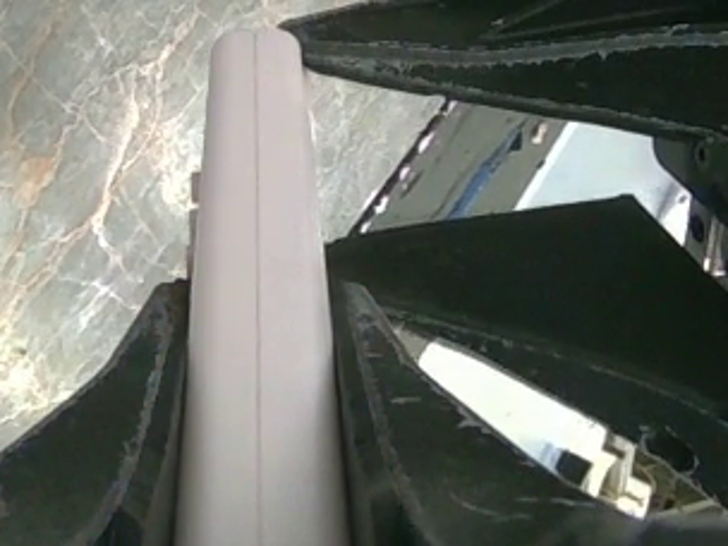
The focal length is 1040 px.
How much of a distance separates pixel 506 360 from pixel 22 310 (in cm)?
11.1

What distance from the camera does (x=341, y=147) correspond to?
0.34 metres

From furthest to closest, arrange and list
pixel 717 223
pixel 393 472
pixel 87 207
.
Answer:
1. pixel 87 207
2. pixel 717 223
3. pixel 393 472

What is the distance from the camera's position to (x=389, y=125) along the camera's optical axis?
0.37 metres

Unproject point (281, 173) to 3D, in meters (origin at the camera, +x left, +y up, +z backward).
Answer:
(0.011, 0.013, -0.139)

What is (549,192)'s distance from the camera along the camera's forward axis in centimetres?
56.4

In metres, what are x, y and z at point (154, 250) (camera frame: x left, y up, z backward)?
(0.055, 0.006, -0.270)

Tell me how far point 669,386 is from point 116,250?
137 mm

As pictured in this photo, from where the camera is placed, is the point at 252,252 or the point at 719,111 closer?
the point at 252,252

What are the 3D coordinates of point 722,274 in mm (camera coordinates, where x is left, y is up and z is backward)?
(-70, 0, -212)

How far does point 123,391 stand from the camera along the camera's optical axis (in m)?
0.10

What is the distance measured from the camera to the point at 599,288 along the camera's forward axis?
201mm

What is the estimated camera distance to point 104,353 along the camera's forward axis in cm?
11.0

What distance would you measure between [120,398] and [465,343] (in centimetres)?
10.4

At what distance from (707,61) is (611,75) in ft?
0.05

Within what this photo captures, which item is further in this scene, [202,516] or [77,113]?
[77,113]

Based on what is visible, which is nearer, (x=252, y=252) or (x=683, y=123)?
(x=252, y=252)

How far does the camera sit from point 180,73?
25.0 centimetres

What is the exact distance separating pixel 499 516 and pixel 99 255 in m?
0.19

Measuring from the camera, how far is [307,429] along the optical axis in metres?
0.10

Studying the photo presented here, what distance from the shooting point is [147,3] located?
0.752 ft

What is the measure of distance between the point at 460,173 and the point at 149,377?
34.9 centimetres

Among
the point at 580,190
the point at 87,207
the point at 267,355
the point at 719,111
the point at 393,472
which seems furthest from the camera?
the point at 580,190
